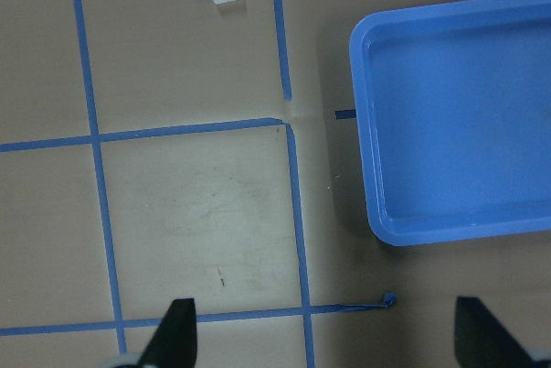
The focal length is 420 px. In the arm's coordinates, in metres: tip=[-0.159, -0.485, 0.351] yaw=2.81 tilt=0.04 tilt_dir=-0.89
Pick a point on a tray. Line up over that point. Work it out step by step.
Tray: pixel (470, 86)
Spot straight below the gripper: (316, 172)
Gap right in the image ≈ 0.184 m
Gap up in the image ≈ 0.102 m
Image right, in the arm's axes = (cos(yaw), sin(yaw)) = (cos(2.81), sin(2.81)) = (-0.946, 0.326)
Image up, in the arm's axes = (-sin(yaw), cos(yaw)) = (-0.326, -0.946)
Move = gap right × image right + gap up × image up = 0.184 × (-0.946, 0.326) + 0.102 × (-0.326, -0.946) = (-0.207, -0.037) m
Goal = tip + move = (-0.159, -0.485) + (-0.207, -0.037) = (-0.366, -0.522) m
Distance to move = √((-0.207)² + (-0.037)²) = 0.210 m
Already lined up (within 0.02 m)? 0.210 ≥ 0.02, so no
